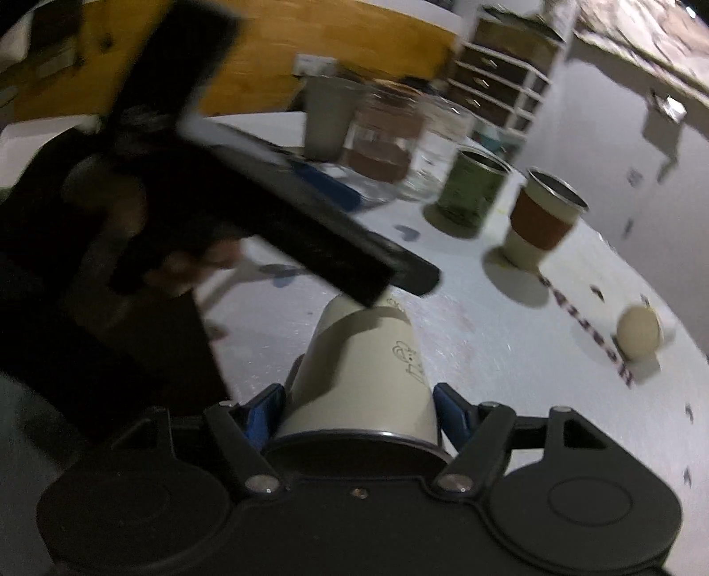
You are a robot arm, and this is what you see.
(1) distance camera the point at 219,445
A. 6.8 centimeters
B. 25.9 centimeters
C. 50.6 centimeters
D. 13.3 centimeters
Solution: A
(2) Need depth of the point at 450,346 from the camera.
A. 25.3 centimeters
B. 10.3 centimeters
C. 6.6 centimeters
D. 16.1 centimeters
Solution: A
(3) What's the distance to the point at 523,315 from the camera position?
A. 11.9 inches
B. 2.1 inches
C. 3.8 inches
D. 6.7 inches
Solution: A
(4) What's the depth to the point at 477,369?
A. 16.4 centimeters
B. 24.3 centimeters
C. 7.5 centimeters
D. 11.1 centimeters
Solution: B
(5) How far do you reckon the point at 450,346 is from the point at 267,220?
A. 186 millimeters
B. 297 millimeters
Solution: A
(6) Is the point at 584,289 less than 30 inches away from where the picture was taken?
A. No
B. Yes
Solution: B
